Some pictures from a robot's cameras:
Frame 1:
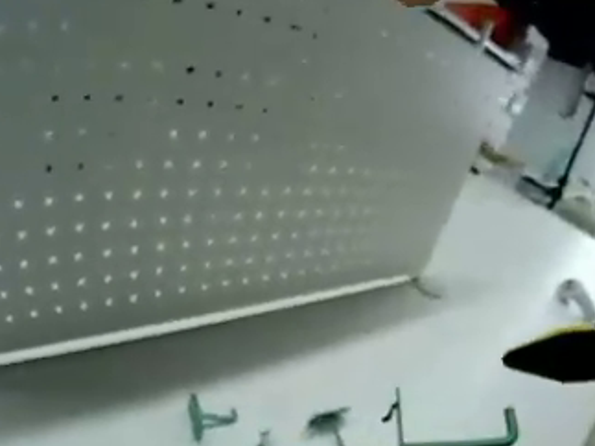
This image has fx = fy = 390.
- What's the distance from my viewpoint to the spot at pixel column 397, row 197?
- Approximately 0.502 m.
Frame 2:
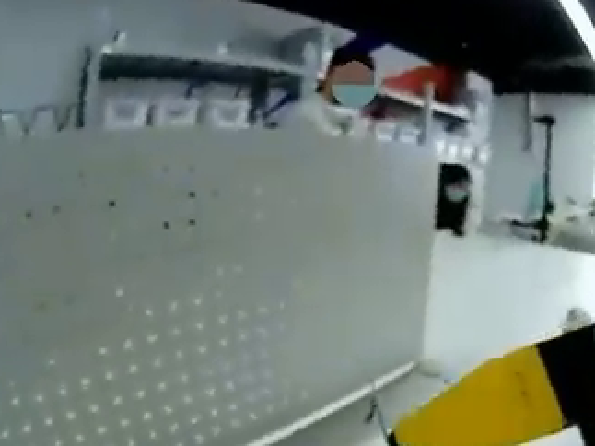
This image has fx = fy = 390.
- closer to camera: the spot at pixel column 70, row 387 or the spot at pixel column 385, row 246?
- The spot at pixel column 70, row 387.
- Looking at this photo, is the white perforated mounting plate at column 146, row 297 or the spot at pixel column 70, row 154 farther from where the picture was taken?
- The white perforated mounting plate at column 146, row 297.
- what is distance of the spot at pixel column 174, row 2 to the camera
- Approximately 2.593 m.
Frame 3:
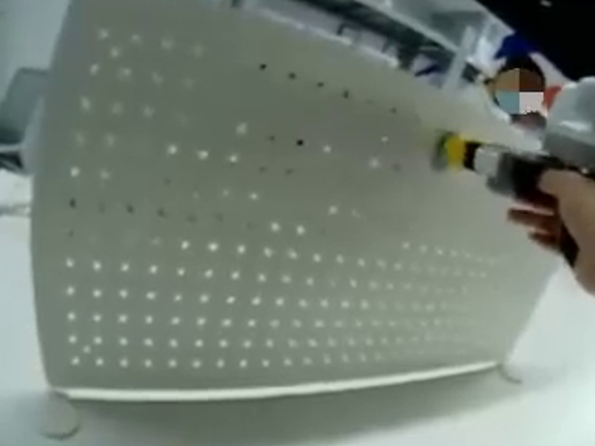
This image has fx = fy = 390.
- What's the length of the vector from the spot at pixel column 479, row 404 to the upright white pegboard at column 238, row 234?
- Approximately 0.430 m.
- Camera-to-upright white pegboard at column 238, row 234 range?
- Approximately 0.345 m.
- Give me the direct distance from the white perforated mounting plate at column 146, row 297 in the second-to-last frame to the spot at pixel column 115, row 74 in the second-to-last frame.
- Approximately 2.466 m.
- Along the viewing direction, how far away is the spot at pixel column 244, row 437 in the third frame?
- Approximately 0.357 m.
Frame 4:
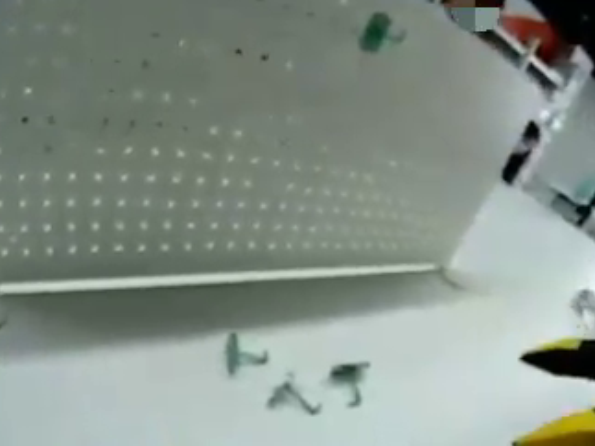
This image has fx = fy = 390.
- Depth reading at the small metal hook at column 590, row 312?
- Approximately 0.700 m.
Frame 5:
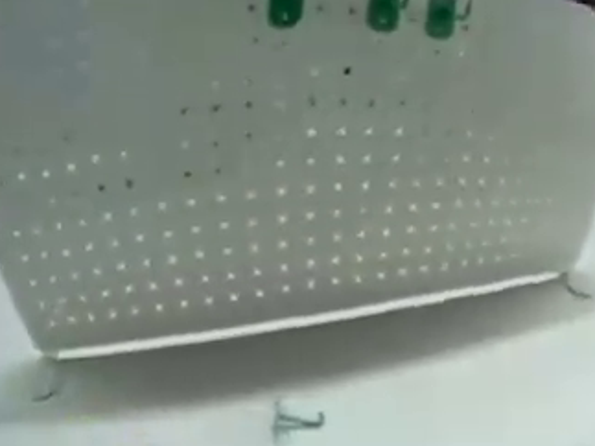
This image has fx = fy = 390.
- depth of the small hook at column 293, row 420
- Approximately 0.300 m.
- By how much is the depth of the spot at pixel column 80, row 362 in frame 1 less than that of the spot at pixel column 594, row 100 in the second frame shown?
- 3.782 m.
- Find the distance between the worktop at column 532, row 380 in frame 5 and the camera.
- Approximately 0.316 m.
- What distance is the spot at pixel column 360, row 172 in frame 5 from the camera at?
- Approximately 0.346 m.
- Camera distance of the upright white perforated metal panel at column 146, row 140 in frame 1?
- Approximately 0.294 m.
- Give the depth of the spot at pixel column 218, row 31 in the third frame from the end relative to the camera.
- Approximately 0.273 m.
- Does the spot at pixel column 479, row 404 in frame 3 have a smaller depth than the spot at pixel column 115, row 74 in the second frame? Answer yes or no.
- Yes.
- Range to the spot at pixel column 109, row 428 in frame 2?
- Approximately 0.320 m.
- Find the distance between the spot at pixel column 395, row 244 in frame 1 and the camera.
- Approximately 0.552 m.
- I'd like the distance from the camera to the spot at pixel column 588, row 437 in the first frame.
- Approximately 0.342 m.
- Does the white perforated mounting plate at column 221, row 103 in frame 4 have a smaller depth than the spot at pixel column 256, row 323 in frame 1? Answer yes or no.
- Yes.
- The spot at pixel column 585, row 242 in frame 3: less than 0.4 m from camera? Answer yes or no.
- Yes.
